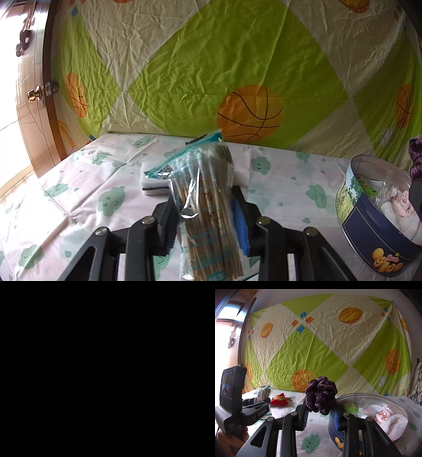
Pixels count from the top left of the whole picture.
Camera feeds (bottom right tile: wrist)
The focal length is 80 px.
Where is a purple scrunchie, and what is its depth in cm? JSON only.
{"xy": [321, 393], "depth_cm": 10.1}
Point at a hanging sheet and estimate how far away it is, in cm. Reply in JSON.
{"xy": [325, 347], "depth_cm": 37.2}
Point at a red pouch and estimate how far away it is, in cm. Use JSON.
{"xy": [280, 399], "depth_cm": 32.7}
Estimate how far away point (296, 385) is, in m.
0.460
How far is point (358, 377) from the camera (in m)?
0.404
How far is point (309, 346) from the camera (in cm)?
38.5
